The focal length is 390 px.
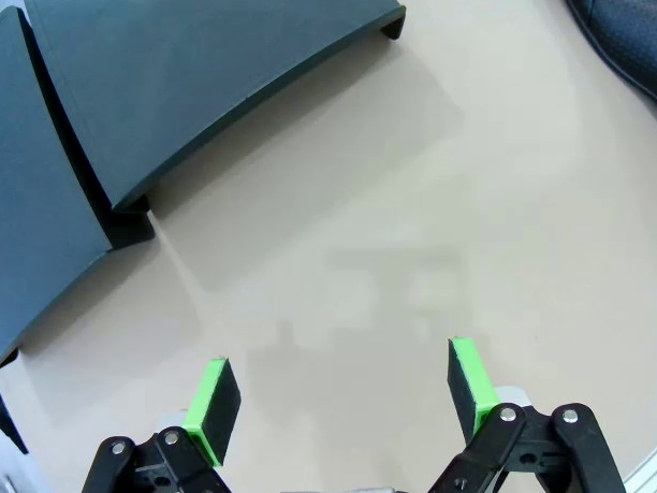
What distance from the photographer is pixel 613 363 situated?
0.209 meters

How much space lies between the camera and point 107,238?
8.34 inches

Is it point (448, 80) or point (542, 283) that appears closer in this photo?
point (542, 283)

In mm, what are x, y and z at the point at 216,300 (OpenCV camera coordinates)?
(-77, 37, 260)

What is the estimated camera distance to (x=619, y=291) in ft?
0.699

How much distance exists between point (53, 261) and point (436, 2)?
333 millimetres

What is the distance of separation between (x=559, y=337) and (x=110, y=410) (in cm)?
34.3

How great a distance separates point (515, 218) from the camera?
0.760 feet

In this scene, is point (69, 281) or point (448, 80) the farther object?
point (448, 80)

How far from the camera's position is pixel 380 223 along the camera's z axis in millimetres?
246

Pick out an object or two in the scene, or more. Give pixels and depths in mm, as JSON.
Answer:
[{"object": "stand", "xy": [205, 70], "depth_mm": 204}]

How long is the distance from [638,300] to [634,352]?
1.47 inches

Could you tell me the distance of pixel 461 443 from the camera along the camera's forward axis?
222 millimetres

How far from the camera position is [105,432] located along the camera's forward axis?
26.7 cm

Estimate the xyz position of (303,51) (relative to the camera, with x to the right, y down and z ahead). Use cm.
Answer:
(-1.4, -10.9, 19.9)

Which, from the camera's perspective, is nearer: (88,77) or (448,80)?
(88,77)

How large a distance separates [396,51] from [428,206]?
118 mm

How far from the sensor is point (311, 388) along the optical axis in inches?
9.57
